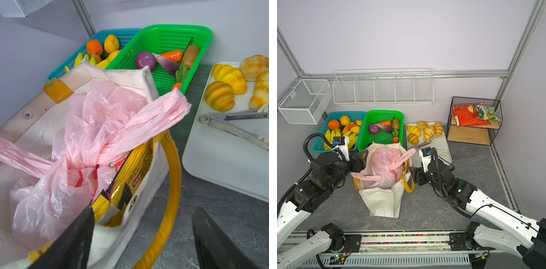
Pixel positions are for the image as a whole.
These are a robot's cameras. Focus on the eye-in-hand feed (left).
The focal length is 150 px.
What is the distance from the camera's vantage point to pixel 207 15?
439mm

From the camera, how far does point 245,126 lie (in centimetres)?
33.7

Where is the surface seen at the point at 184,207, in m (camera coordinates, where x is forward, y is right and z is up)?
(0.302, 0.101, -0.136)

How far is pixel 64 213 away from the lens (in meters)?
0.187

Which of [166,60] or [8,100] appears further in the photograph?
[8,100]

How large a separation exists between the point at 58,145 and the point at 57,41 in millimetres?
586

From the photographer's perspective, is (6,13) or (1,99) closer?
(6,13)

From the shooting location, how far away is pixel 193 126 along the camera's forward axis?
381 mm

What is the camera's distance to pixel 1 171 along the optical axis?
0.796 ft

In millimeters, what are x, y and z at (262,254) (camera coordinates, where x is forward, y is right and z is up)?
(232, 203, -177)

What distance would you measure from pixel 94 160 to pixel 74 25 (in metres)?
0.713

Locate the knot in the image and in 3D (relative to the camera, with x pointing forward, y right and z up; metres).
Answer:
(74, 160), at (0.214, -0.081, -0.033)

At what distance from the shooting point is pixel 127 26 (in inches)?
24.38

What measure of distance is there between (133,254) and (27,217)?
0.647 ft

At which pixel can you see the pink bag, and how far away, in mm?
(88,121), 220 mm

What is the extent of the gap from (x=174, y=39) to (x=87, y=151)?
510mm

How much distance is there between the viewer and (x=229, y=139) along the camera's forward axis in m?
0.338

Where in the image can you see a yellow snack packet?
(125, 184)

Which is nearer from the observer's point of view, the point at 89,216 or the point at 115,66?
the point at 89,216

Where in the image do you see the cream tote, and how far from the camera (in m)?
(37, 121), 0.282 m

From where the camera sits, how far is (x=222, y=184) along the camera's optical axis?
0.297 metres
